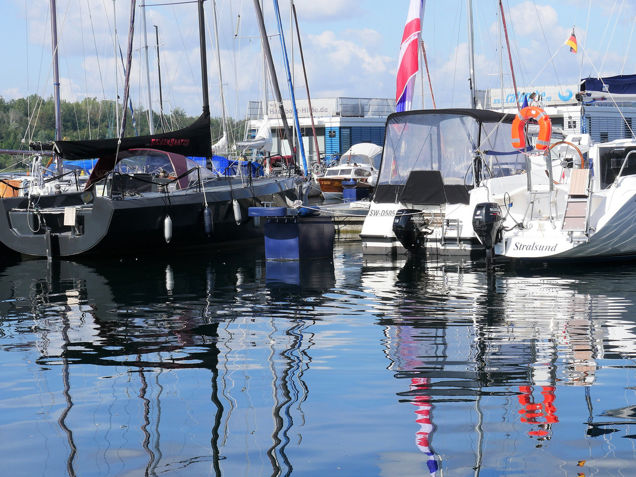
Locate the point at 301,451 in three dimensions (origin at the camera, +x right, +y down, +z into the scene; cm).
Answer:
(-10, 130, 531)

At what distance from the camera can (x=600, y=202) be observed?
1379 cm

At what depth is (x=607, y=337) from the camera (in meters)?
8.46

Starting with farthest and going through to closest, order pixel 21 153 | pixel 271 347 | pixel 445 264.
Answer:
1. pixel 21 153
2. pixel 445 264
3. pixel 271 347

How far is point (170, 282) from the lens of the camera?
1428 centimetres

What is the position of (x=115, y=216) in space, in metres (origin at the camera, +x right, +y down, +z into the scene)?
(-3.77, -0.42, 16.51)

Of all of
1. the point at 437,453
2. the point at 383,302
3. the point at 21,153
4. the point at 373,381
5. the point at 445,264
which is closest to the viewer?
the point at 437,453

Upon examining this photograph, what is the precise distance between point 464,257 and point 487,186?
6.73 ft

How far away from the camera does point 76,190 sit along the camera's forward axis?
1841 centimetres

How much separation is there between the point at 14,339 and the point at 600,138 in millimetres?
14882

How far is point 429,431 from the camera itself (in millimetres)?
5559

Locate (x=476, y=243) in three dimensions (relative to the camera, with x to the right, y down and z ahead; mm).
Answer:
(2660, 83, 14652)

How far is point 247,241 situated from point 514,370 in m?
13.5

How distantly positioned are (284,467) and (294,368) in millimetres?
2585

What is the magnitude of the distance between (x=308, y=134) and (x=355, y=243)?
31.4 metres

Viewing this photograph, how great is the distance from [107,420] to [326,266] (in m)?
10.1

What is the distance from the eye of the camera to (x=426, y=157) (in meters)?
16.4

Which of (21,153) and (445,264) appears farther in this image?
(21,153)

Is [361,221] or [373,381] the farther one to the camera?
[361,221]

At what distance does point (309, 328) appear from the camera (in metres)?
9.68

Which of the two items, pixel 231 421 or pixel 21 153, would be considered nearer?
pixel 231 421

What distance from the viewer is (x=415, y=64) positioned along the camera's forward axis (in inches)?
703

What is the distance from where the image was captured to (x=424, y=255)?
16.7 meters
